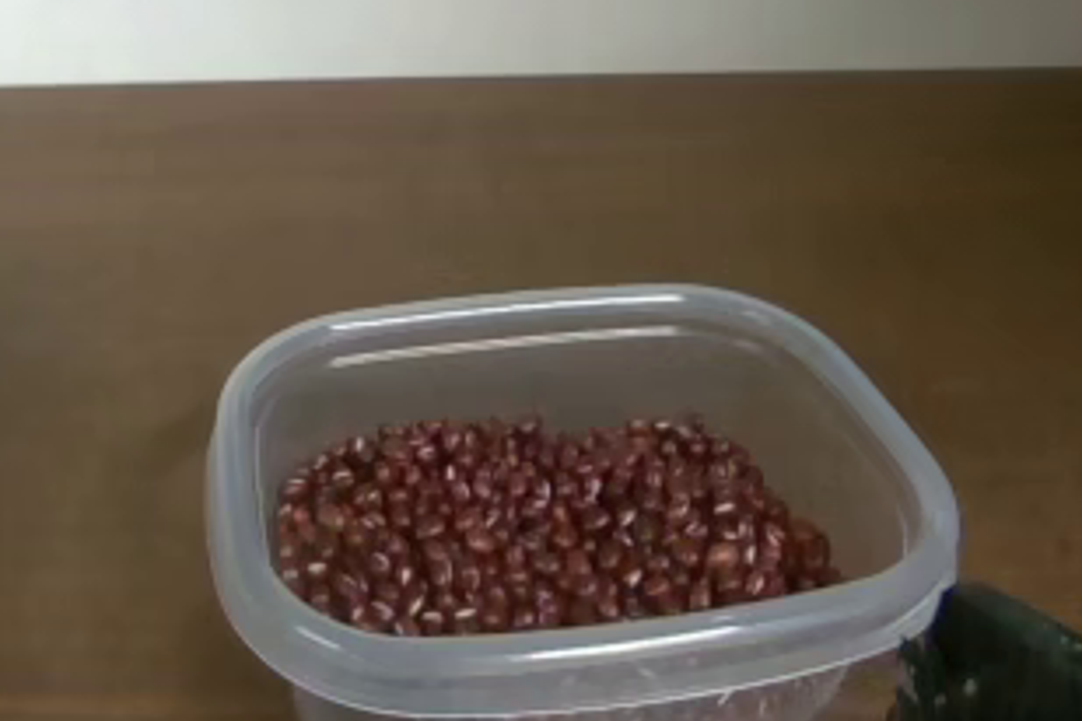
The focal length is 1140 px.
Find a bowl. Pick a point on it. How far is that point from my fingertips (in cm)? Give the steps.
Where the fingertips would meet: at (379, 632), depth ≈ 9.5 cm
Bowl: at (428, 719), depth ≈ 22.0 cm
Forward = object depth - fingertip depth = 22.0 - 9.5 = 12.5 cm
Right of the fingertips ≈ 0.9 cm
Down from the fingertips ≈ 6.3 cm
Total distance = √(forward² + right² + down²) = √(12.5² + 0.9² + 6.3²) = 14.0 cm
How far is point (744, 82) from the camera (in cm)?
63.6
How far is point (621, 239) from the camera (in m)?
0.488
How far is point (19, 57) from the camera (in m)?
0.608
